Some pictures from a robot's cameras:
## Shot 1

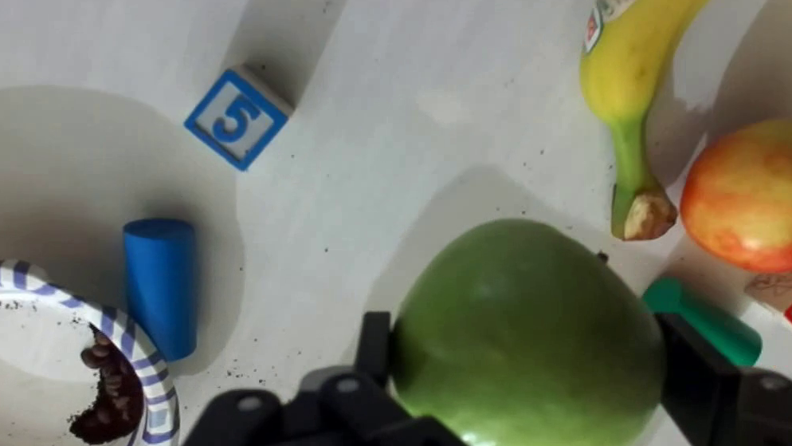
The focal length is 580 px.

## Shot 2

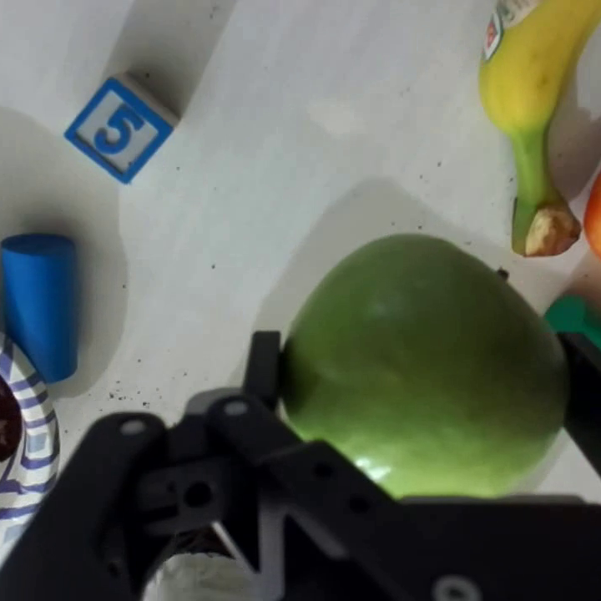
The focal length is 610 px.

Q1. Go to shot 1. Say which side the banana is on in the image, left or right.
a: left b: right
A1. b

